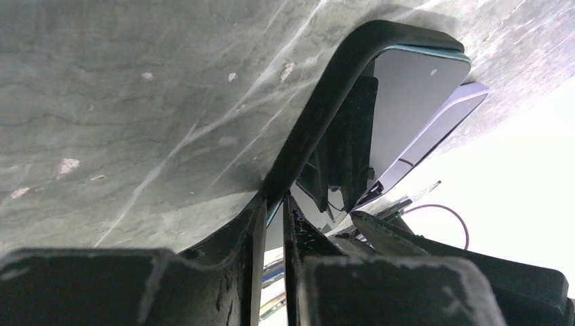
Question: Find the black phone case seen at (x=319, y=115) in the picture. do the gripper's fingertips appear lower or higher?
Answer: lower

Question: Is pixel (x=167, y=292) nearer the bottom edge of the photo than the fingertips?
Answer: yes

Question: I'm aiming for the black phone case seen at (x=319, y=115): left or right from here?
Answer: right

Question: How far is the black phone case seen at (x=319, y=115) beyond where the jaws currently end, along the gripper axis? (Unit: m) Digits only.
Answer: 0.006

